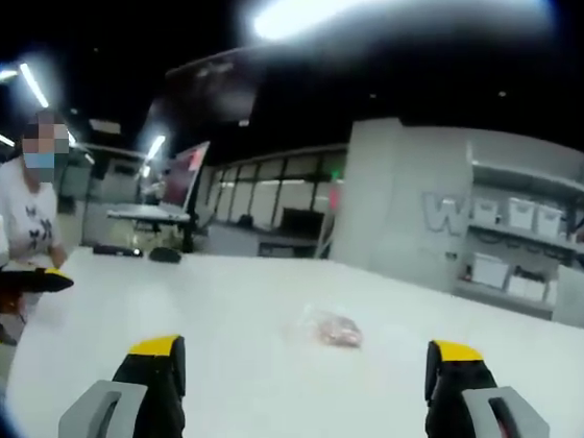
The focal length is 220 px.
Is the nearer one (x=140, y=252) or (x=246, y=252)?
(x=140, y=252)

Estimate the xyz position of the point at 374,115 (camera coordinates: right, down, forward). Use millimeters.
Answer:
(1215, -1587, 2900)

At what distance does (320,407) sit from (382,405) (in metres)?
0.069

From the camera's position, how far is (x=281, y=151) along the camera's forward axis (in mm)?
4654

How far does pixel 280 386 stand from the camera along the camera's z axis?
7.16 inches

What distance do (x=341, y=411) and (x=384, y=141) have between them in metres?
3.251

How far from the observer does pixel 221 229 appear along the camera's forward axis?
2.708 meters

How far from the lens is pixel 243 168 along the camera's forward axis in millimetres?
5336

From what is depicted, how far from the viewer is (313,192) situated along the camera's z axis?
4.225 metres

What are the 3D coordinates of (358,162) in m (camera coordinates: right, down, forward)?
(0.947, -0.837, 3.036)

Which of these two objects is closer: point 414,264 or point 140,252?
point 140,252

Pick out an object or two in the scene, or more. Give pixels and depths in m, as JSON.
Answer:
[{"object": "resealable bag", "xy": [333, 331], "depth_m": 0.307}]

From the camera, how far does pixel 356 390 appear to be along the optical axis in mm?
183

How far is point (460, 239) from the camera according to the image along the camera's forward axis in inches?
84.14

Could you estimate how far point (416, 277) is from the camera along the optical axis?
2360 millimetres

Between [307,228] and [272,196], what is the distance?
1713mm

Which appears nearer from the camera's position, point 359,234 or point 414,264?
point 414,264

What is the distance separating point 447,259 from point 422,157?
1.387 meters
